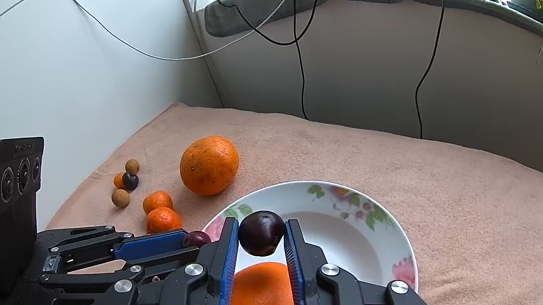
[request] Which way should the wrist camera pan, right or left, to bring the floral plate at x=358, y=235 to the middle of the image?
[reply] right
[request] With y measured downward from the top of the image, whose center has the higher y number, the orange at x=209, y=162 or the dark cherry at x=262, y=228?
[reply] the dark cherry
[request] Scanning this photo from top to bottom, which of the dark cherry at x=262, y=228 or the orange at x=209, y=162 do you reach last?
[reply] the dark cherry
